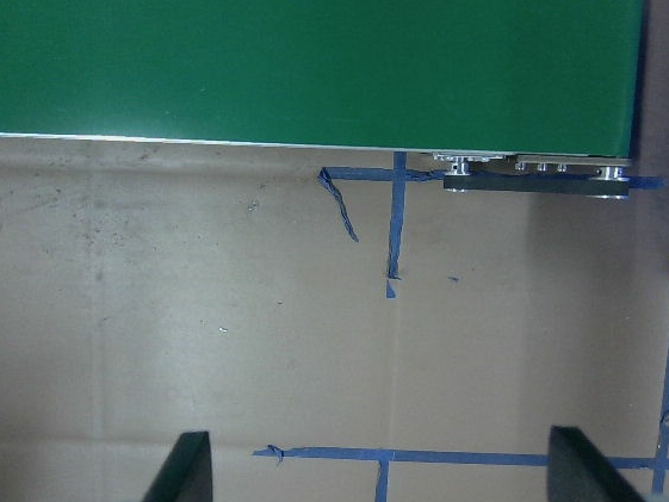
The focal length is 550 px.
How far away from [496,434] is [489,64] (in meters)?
0.30

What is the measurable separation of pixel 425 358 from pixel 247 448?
17.2 cm

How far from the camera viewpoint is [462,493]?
0.48m

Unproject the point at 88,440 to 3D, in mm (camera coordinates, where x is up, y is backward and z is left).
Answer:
(-164, -482, 213)

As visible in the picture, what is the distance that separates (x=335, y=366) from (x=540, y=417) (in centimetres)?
18.0

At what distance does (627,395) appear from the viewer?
47.0cm

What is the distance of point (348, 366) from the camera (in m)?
0.47

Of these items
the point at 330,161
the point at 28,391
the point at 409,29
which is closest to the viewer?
the point at 409,29

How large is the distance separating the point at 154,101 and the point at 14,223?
182 millimetres

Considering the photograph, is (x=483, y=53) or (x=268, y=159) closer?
(x=483, y=53)

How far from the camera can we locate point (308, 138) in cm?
37.7

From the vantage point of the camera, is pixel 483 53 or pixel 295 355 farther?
pixel 295 355

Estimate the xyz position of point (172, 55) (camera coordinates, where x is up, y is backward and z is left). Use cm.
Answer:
(13.2, -37.2, 10.9)

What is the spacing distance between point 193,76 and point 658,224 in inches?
14.97

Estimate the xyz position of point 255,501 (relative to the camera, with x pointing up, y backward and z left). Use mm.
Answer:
(-219, -487, 69)

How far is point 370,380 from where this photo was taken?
1.547ft

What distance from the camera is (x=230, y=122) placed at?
1.233ft

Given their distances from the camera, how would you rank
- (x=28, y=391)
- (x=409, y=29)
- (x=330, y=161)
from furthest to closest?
(x=28, y=391) → (x=330, y=161) → (x=409, y=29)

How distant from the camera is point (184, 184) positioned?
1.482 feet

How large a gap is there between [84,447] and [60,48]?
329mm

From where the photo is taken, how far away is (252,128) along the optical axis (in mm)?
376

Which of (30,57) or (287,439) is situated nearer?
(30,57)

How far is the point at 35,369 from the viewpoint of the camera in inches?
18.66
